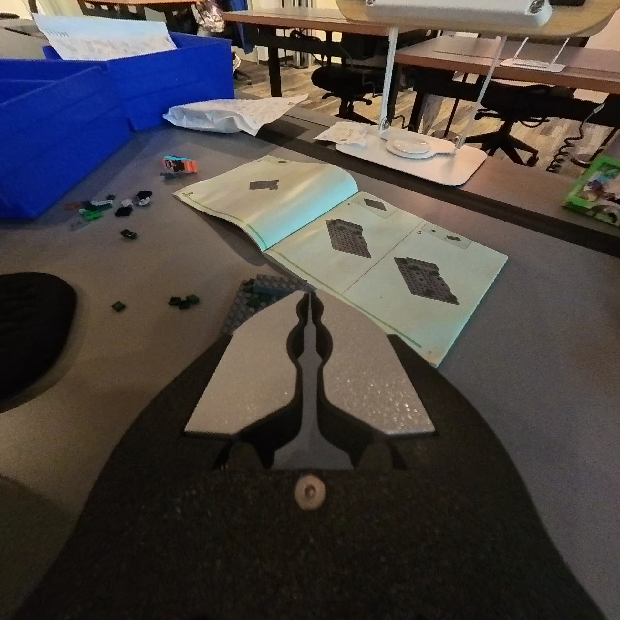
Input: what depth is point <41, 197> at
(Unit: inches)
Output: 12.6 in.
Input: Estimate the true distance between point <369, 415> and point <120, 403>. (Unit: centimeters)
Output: 19.1 cm.
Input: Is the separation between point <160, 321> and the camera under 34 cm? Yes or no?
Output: Yes.
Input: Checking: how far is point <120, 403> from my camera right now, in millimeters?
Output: 182 mm.
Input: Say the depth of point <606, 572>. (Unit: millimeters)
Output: 132 mm.
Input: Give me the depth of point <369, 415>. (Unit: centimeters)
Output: 6.8 cm.
